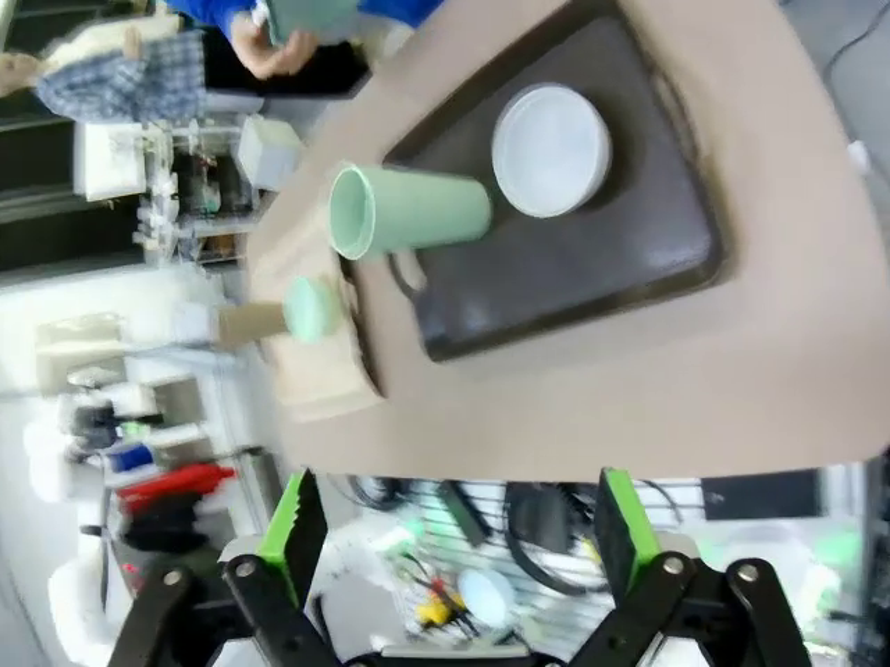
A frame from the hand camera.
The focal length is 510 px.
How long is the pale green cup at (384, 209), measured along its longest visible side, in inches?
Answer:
6.7
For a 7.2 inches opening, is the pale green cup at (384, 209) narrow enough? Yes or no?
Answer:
yes
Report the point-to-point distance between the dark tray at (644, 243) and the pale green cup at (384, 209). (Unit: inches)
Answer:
9.0
